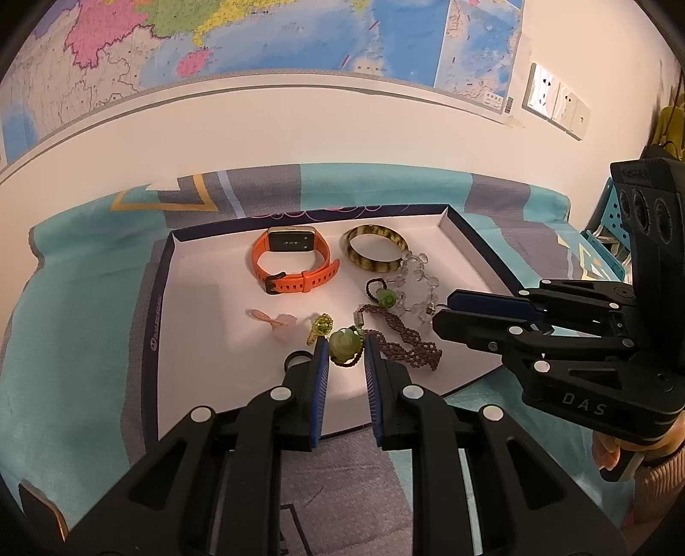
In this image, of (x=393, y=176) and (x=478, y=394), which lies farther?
(x=393, y=176)

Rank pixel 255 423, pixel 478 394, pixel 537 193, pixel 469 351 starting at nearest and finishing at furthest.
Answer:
pixel 255 423, pixel 478 394, pixel 469 351, pixel 537 193

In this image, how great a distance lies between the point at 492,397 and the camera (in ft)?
0.521

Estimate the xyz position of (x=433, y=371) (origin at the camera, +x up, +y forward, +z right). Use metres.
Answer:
(-0.068, 0.170, 0.062)

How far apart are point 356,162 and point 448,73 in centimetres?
17.6

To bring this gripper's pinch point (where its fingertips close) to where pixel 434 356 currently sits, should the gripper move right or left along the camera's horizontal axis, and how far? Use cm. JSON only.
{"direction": "right", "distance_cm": 6.5}

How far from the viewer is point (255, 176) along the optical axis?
26.5 cm

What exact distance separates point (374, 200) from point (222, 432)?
304mm

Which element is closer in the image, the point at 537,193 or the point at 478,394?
the point at 478,394

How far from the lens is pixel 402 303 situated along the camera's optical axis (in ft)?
0.678

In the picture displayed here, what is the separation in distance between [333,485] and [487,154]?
0.448 m

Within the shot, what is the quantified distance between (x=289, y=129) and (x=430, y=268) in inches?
8.35

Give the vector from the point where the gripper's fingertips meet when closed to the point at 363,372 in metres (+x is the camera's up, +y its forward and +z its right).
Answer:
(-0.029, 0.036, 0.013)

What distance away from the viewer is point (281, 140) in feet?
0.858

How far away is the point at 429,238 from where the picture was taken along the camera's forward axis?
0.280 meters

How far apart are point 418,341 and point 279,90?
0.274 meters

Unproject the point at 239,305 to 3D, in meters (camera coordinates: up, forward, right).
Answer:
(-0.022, 0.188, -0.079)

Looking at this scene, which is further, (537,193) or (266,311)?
(537,193)

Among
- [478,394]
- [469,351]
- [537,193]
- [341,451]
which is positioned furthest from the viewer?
[537,193]

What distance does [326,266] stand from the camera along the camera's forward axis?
20.8 cm

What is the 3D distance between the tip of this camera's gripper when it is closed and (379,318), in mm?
72

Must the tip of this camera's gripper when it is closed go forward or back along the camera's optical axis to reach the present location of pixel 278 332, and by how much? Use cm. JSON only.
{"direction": "forward", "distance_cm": 4.5}

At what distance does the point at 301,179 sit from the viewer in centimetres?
28.1

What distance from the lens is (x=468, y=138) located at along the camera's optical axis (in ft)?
1.029

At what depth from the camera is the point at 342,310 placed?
19.9 cm

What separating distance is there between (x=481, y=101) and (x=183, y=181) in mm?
400

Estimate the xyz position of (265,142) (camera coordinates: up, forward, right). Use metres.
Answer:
(0.149, 0.257, -0.088)
